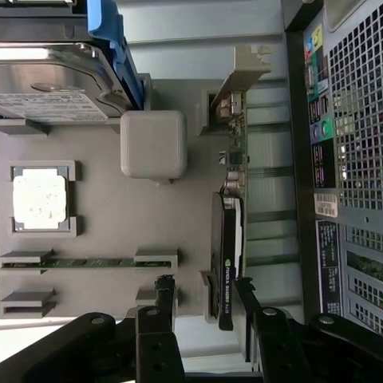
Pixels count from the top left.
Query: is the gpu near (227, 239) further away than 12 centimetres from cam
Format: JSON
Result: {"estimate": true}
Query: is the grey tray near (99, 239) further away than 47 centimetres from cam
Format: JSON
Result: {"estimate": false}
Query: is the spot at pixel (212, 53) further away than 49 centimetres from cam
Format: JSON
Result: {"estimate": false}
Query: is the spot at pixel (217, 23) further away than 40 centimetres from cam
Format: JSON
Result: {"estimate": false}
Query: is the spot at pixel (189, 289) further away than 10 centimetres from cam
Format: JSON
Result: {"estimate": true}
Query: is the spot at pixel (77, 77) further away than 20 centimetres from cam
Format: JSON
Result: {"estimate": false}
